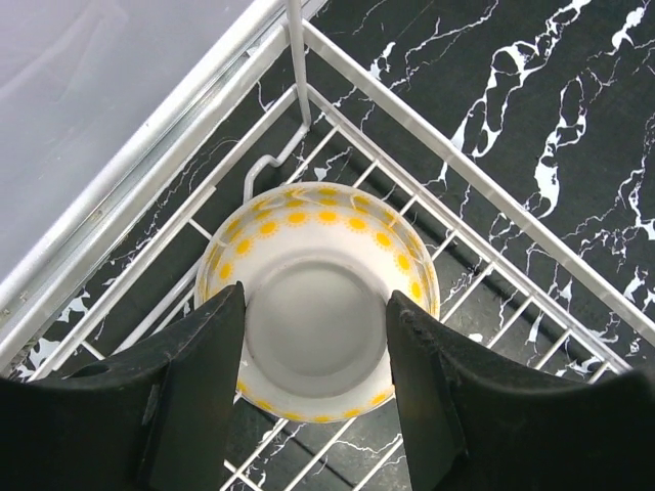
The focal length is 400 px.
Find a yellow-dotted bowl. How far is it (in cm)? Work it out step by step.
Location: (319, 253)
Edges: (268, 192), (376, 407)
Size in pixels = √((376 − 268)² + (407 − 192)²) = 241 px
True size ≈ 9.6 cm
Depth = focal length × true size / size in pixels = 400 × 9.6 / 241 = 15.9 cm
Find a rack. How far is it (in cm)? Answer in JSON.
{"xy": [299, 33], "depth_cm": 13.5}
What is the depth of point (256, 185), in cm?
24.4
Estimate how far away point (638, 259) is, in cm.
24.9
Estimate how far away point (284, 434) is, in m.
0.250
